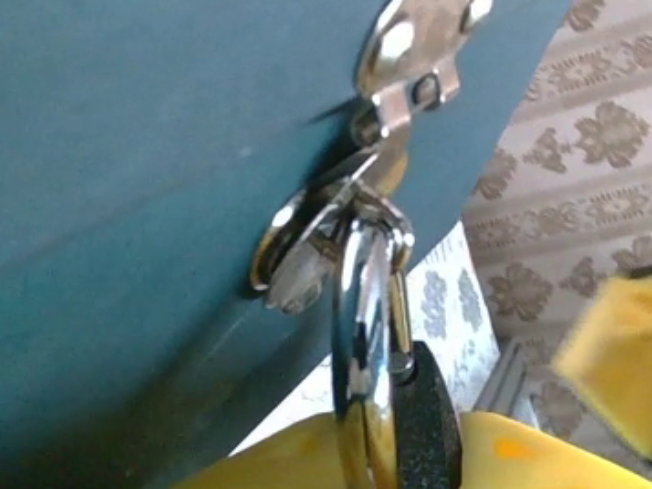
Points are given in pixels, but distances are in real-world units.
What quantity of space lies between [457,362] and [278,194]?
573 millimetres

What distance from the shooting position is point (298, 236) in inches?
2.78

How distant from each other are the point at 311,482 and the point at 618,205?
0.691m

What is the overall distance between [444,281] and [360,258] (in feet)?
1.881

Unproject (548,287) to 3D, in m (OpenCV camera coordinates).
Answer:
(0.239, 0.046, 0.749)

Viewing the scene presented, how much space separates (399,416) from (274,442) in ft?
0.052

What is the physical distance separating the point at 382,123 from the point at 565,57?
67.9 cm

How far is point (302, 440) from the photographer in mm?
86

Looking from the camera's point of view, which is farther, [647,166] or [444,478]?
[647,166]

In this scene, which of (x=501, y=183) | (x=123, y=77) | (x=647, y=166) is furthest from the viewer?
(x=501, y=183)

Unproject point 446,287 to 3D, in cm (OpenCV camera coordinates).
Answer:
(10.8, 3.8, 62.9)

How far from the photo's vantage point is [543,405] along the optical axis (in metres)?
0.788

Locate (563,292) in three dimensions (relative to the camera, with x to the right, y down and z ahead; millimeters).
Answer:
(254, 52, 744)

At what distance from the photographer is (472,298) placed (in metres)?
0.683

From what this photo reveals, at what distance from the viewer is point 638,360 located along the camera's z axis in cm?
17.7

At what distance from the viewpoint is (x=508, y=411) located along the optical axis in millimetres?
714

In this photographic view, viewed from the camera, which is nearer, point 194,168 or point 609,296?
point 194,168

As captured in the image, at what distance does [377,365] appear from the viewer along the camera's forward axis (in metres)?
0.067

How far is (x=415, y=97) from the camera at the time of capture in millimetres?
70

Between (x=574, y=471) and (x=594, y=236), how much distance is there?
688 millimetres

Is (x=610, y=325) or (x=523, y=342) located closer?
(x=610, y=325)

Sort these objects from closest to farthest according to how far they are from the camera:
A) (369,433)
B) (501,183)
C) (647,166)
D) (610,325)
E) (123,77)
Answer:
(123,77), (369,433), (610,325), (647,166), (501,183)

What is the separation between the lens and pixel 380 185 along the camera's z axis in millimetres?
76
